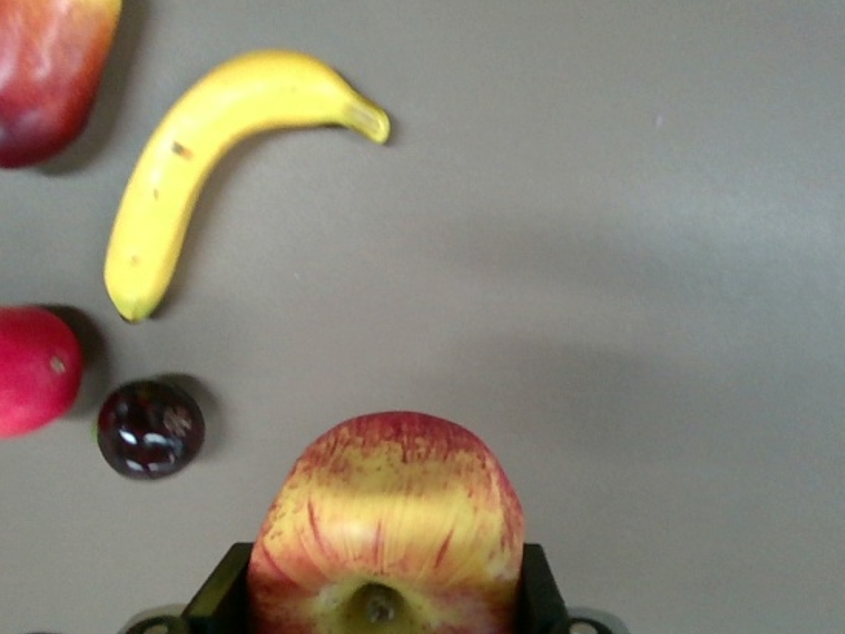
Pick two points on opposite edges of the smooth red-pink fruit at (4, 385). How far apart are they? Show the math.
Real size ≈ 7.2 cm
Edge pixels: (4, 307), (4, 437)
Size in pixels = 437 - 307 = 130 px
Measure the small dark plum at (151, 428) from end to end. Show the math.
Real size ≈ 5.8 cm
Edge pixels: (151, 380), (151, 480)
Size in pixels = 480 - 380 = 100 px
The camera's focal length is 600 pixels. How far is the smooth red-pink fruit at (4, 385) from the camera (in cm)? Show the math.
Distance from the camera = focal length × real size / size in pixels = 600 × 7.2 / 130 = 33.2 cm
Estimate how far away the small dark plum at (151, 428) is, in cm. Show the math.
Distance from the camera = focal length × real size / size in pixels = 600 × 5.8 / 100 = 34.8 cm
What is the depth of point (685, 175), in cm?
35.2
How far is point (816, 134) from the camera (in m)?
0.35
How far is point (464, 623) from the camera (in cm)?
12.7
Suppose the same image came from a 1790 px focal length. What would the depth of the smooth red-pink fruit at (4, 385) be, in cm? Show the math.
Distance from the camera = focal length × real size / size in pixels = 1790 × 7.2 / 130 = 99.1 cm
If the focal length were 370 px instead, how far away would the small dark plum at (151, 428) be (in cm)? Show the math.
Distance from the camera = focal length × real size / size in pixels = 370 × 5.8 / 100 = 21.5 cm
